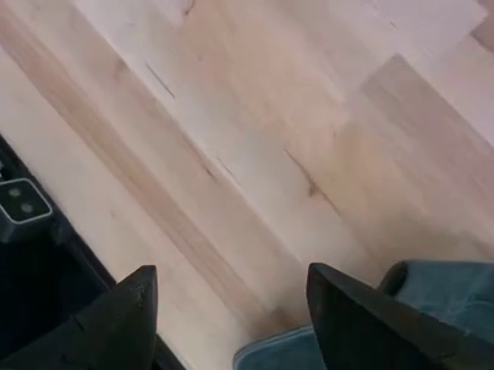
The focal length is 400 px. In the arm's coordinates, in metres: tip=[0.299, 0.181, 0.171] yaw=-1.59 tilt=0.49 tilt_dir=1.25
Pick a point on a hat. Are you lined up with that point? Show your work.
Hat: at (481, 297)
Spot straight below the gripper: (340, 192)
Error right in the picture ~ 0.084 m
Error up in the picture ~ -0.050 m
Picture right, in the arm's axes = (cos(yaw), sin(yaw)) = (cos(-1.59), sin(-1.59)) = (-0.019, -1.000)
Picture up, in the arm's axes = (-sin(yaw), cos(yaw)) = (1.000, -0.019)
Move = error right * picture right + error up * picture up = 0.084 * (-0.019, -1.000) + (-0.050) * (1.000, -0.019) = (-0.052, -0.083) m
Goal = tip + move = (0.299, 0.181) + (-0.052, -0.083) = (0.247, 0.098) m
Distance to move = sqrt((-0.052)**2 + (-0.083)**2) = 0.098 m
Lined up (within 0.02 m)? 0.098 >= 0.02, so no
